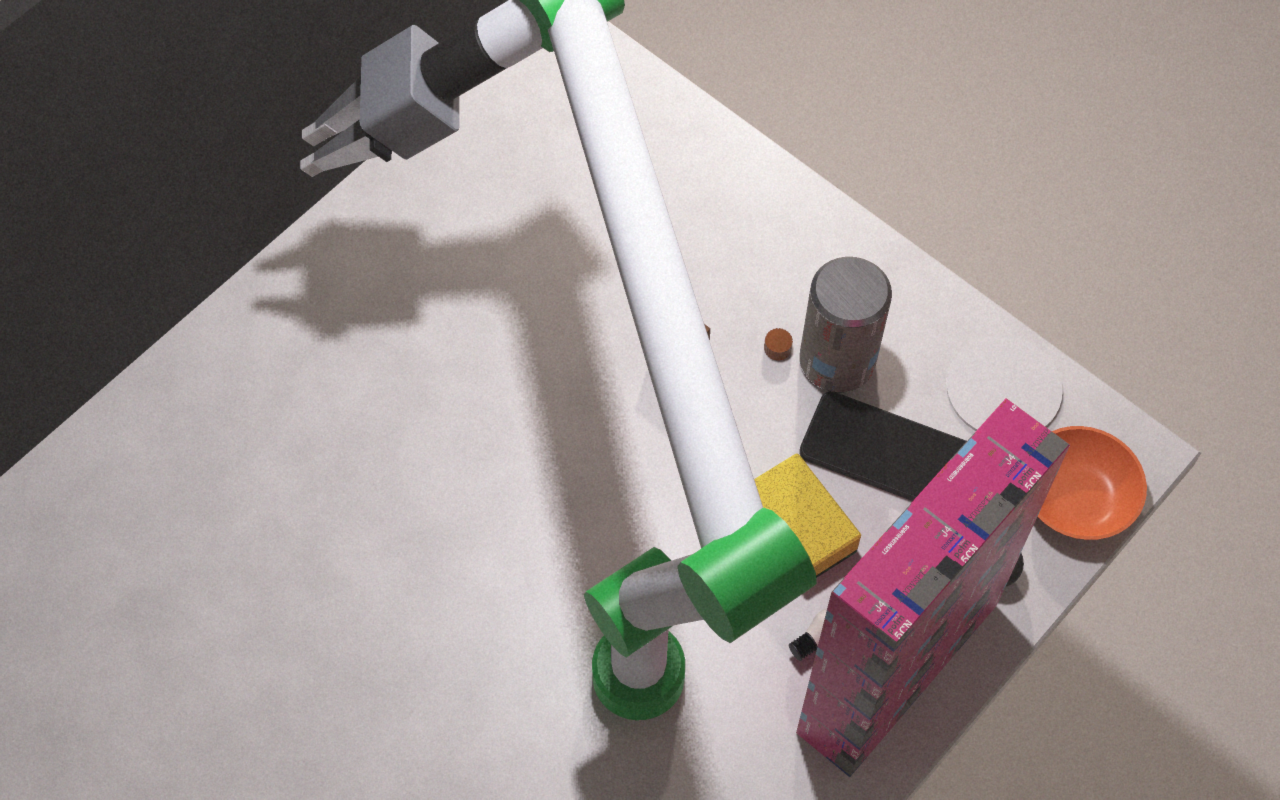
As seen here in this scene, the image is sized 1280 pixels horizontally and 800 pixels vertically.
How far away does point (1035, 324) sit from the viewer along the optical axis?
2.563m

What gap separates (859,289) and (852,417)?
0.420ft

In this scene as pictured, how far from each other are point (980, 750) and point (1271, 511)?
487mm

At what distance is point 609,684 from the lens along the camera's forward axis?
1545 mm

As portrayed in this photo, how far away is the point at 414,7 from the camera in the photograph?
170.8cm

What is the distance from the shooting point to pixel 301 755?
155.3cm

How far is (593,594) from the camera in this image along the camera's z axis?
1.417m

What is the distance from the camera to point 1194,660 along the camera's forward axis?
2.356 m

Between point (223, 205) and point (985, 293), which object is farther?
point (985, 293)

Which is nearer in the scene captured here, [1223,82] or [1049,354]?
[1049,354]

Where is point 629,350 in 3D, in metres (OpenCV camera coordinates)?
(-0.009, -0.043, 1.719)

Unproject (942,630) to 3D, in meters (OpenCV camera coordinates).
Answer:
(0.217, 0.165, 1.430)

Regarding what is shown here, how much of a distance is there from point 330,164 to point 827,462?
1.558 feet

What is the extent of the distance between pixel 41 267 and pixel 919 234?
1.382 m

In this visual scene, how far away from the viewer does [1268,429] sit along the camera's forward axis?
2.496m

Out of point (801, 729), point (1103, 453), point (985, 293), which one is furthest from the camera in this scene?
point (985, 293)

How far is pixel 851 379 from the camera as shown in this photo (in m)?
1.679
